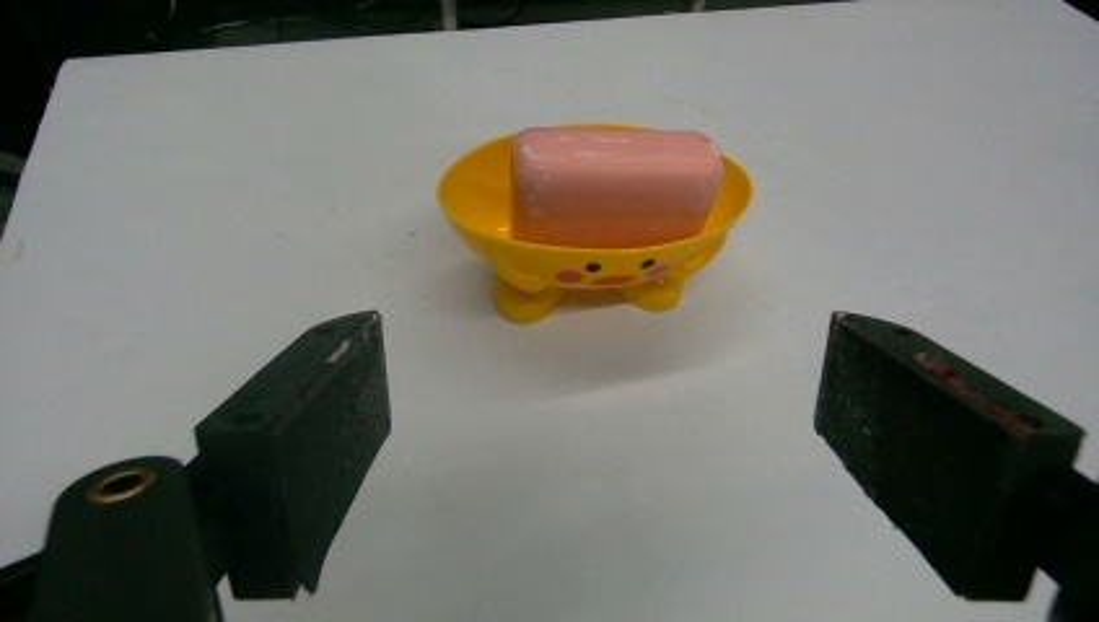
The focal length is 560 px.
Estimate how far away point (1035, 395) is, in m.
0.249
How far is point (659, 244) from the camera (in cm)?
22.0
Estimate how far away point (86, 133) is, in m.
0.303
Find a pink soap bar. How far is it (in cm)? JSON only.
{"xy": [615, 187], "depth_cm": 20.1}
